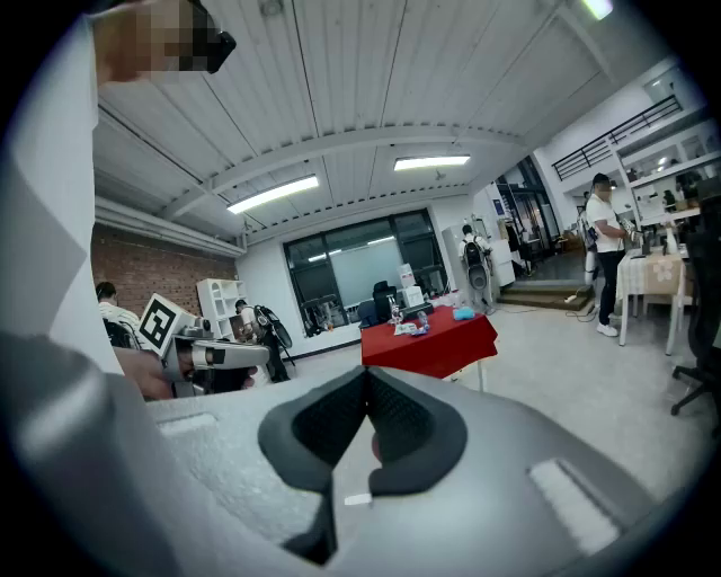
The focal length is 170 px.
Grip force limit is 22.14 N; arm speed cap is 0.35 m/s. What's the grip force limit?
22.14 N
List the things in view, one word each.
Gripper, table, people, chair, shelves, window, lights, marker, railing
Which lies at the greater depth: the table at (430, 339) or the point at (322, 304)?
Seen from the camera, of the table at (430, 339) and the point at (322, 304) the further one is the point at (322, 304).
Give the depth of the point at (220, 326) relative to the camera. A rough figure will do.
The point at (220, 326) lies at roughly 2.3 m from the camera.
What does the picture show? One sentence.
A fisheye view past dark gripper fingers shows a workshop-like room with a red-covered table, several people, shelves and a large dark-framed window.
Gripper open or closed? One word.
Closed
